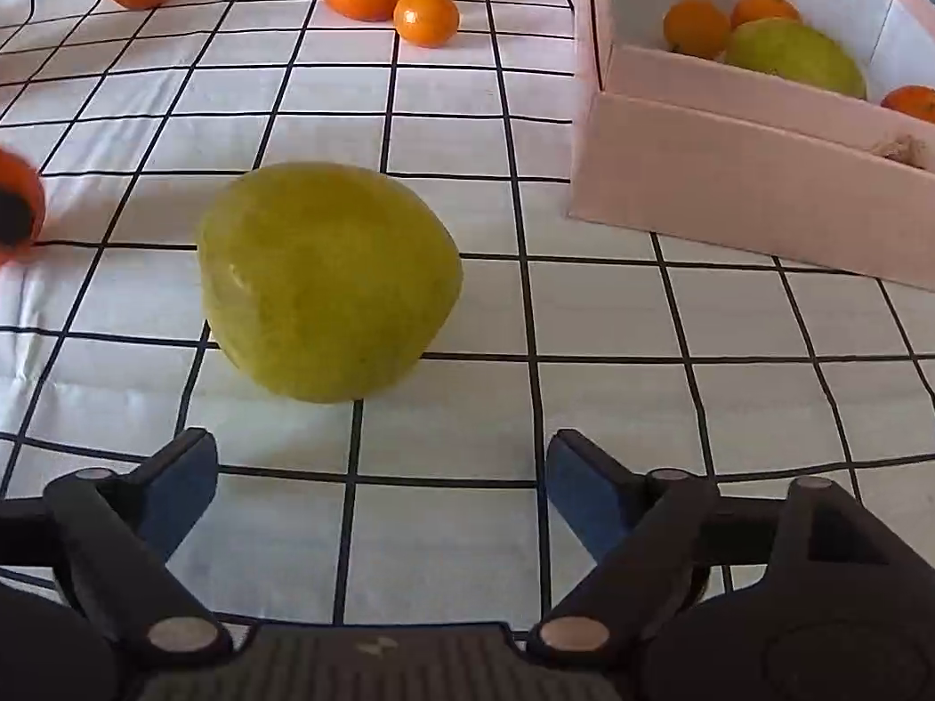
Pushing the green lemon located at <329, 275> to the pink box located at <685, 147> moves it, in depth from the camera, farther
Taking the green lemon located at <329, 275> as reference, the pink box located at <685, 147> appears on the right side in the photo.
The vertical direction in the picture that takes the green lemon located at <329, 275> to the pink box located at <685, 147> is up.
